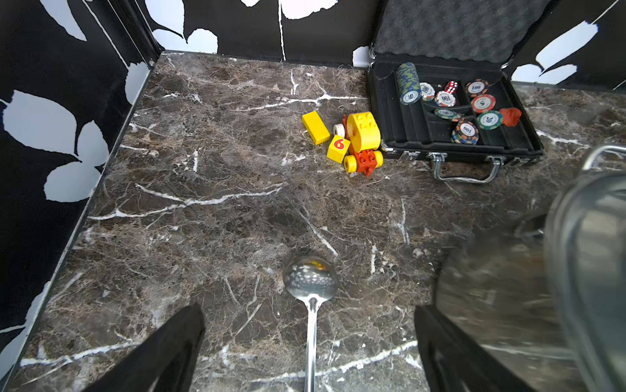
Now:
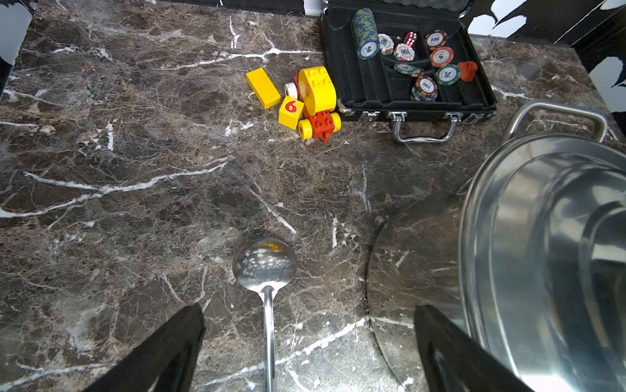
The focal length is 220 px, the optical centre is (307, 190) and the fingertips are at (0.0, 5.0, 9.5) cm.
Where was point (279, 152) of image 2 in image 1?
[326, 182]
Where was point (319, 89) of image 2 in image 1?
[365, 131]
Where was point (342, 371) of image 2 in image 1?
out of view
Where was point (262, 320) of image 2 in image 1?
[304, 331]
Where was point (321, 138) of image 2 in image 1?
[364, 172]
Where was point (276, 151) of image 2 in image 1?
[324, 181]
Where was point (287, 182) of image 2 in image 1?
[331, 209]
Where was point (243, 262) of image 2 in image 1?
[291, 275]
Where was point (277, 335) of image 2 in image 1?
[316, 348]
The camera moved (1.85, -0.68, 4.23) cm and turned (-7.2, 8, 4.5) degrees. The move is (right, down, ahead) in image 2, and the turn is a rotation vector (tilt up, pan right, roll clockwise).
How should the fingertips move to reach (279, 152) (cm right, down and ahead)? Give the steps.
Match in image 1: (326, 182)
Lens distortion: small
Corrected for the turn = (326, 182) rotated by (7.2, -8, -4.5) degrees = (293, 154)
Parallax in x = 293 − 279 = 14 px
Pixels from centre = 293 − 307 = -14 px
Depth = (focal length × move right − pixels from centre × move ahead) / parallax = (220 × 1.85 − (-14) × 4.23) / 14 = (407 − (-59.22)) / 14 = 466.22 / 14 = 33.3 cm
Right of the camera ≈ -4.3 cm
Down from the camera ≈ -5.3 cm
From the fingertips = (right, down, depth) − fingertips = (-4.3, -5.3, 33.3) − (0.0, 5.0, 9.5) = (-4.3, -10.3, 23.8) cm
If I closed now, would that point be between the fingertips? no
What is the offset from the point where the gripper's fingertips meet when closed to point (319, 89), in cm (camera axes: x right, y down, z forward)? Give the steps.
Match in image 1: (365, 131)
Lens distortion: small, but non-square pixels can throw off triangulation
Depth ≈ 28.8 cm
Right of the camera ≈ 1.5 cm
Down from the camera ≈ -12.3 cm
From the fingertips = (right, down, depth) − fingertips = (1.5, -12.3, 28.8) − (0.0, 5.0, 9.5) = (1.5, -17.3, 19.3) cm
If I closed now, would that point be between the fingertips? no
